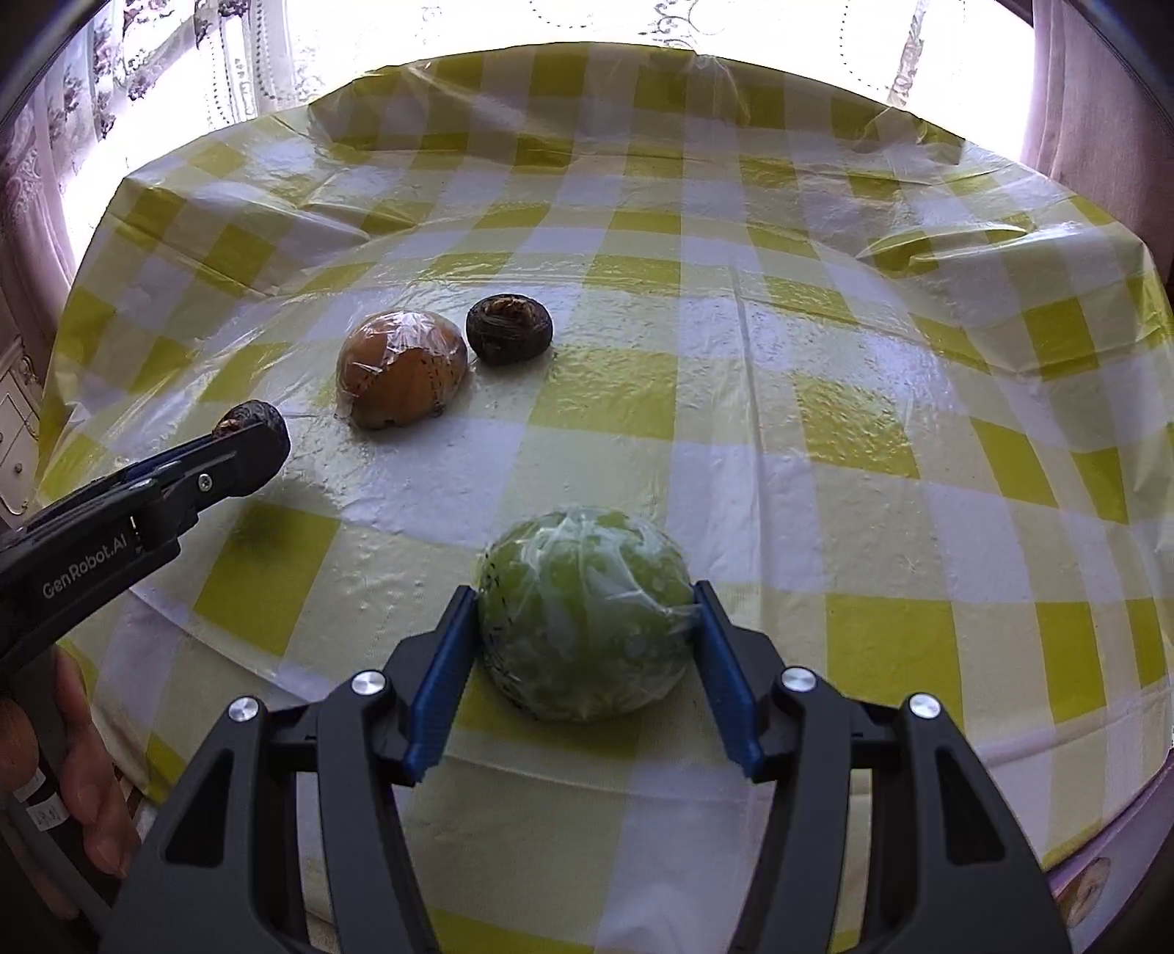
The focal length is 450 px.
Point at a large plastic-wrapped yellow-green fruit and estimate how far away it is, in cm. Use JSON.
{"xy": [585, 597], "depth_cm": 9.3}
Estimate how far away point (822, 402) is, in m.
0.181
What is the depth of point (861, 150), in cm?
31.8
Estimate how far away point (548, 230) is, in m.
0.310
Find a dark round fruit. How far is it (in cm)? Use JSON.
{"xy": [507, 329], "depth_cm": 18.6}
